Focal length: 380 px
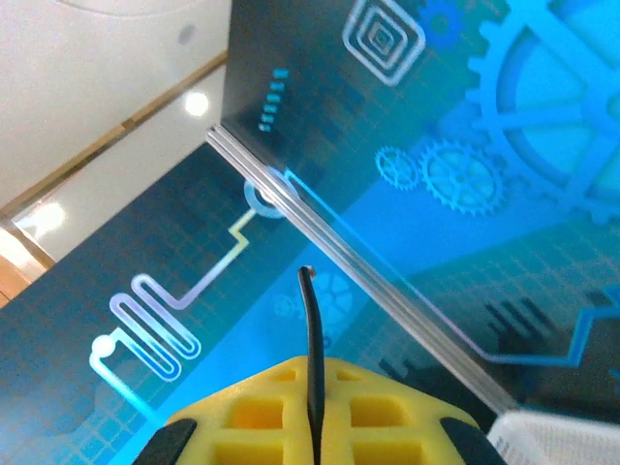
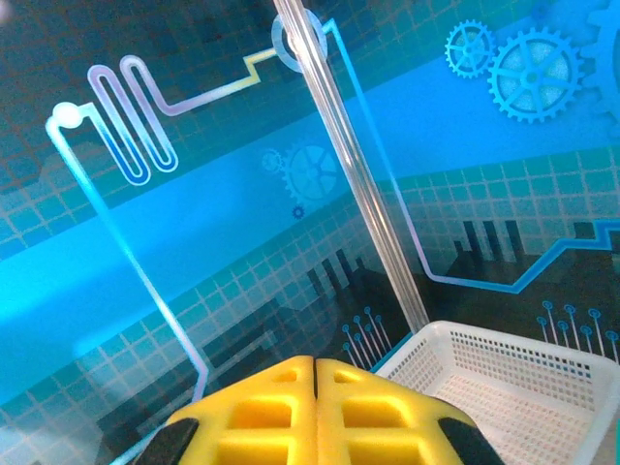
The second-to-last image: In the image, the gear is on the right.
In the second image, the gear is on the right.
